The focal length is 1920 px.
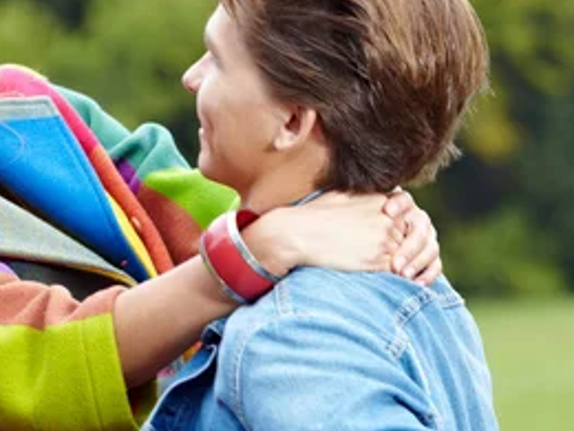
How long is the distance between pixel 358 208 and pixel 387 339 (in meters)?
0.24

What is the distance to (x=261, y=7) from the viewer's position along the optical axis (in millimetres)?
2999

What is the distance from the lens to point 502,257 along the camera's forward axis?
47301mm

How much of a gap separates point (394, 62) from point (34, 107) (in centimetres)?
90

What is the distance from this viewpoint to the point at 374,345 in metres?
2.89

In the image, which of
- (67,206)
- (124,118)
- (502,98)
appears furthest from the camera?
(502,98)

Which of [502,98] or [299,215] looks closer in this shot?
[299,215]

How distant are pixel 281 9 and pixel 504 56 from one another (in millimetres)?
42714

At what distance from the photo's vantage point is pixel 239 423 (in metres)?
2.96

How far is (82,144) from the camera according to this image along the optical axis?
12.1ft

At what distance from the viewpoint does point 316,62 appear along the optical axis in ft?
9.76

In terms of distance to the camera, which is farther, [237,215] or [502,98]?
[502,98]

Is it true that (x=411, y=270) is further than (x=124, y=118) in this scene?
No

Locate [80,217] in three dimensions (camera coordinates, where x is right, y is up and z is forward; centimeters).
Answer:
(-38, 0, 349)

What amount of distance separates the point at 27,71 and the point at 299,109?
3.14 feet

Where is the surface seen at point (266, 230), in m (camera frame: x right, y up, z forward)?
(-0.03, -0.02, 3.03)

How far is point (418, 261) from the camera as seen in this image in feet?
10.2

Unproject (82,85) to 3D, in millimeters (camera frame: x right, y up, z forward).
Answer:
(-4000, 2555, 37534)

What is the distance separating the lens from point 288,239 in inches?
118

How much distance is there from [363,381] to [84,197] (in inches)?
35.1

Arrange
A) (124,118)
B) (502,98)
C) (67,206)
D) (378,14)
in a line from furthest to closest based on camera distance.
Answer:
(502,98), (124,118), (67,206), (378,14)

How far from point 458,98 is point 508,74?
144ft

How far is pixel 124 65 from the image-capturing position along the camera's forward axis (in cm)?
3858
